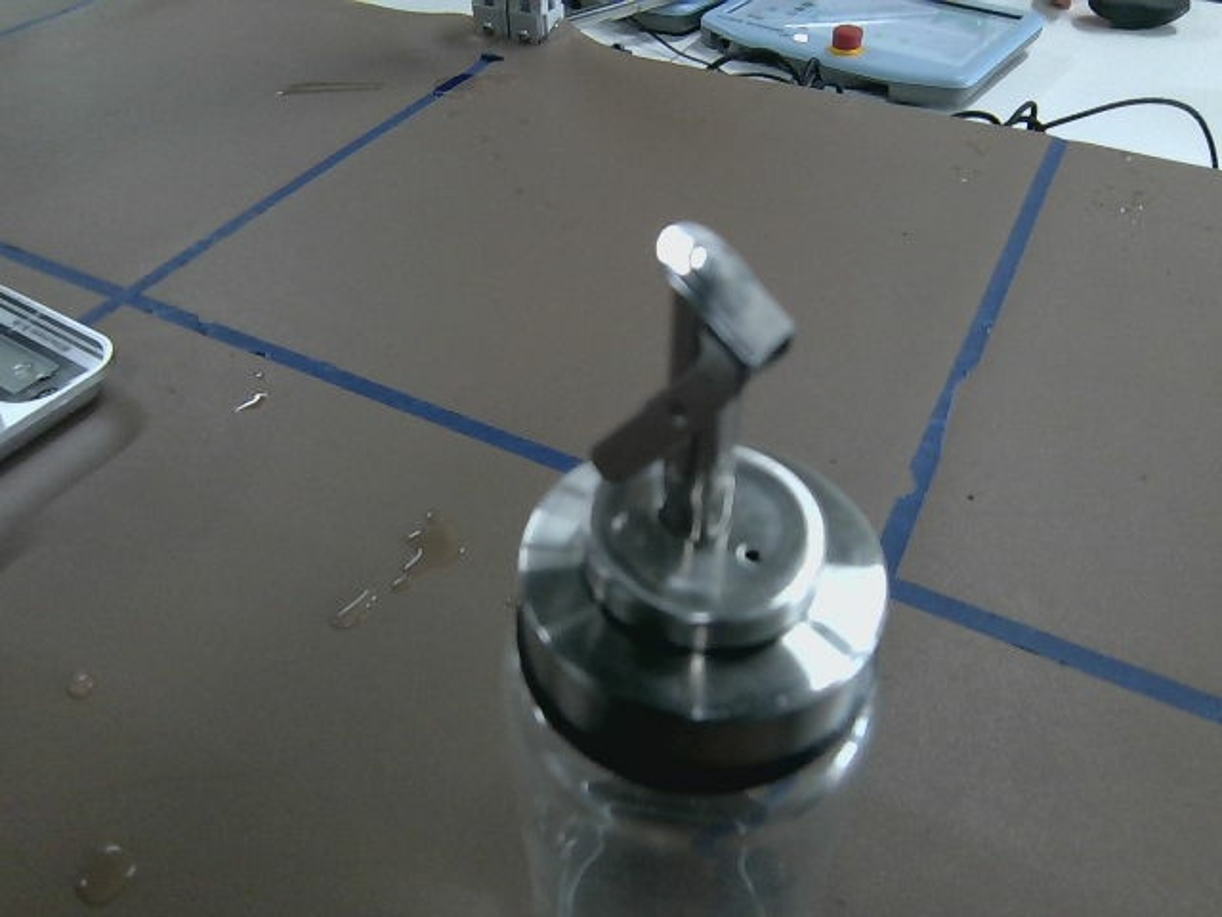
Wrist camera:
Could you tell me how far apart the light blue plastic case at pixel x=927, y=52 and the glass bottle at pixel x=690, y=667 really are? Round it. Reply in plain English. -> 88 centimeters or so.
